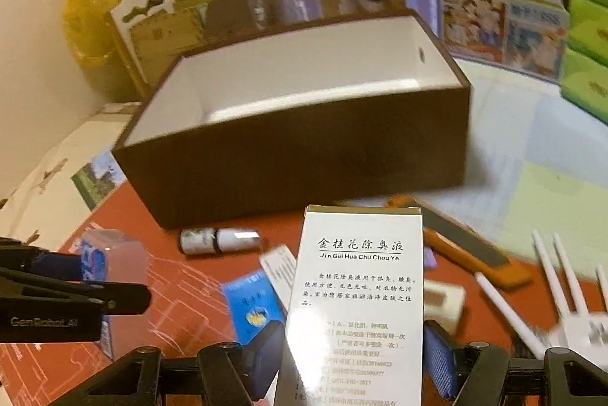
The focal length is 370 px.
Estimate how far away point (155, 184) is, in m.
0.333
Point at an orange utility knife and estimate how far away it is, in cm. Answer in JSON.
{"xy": [448, 237], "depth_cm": 31.0}
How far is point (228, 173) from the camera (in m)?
0.333
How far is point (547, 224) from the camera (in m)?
0.324
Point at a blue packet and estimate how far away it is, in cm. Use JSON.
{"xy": [253, 302], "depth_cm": 30.8}
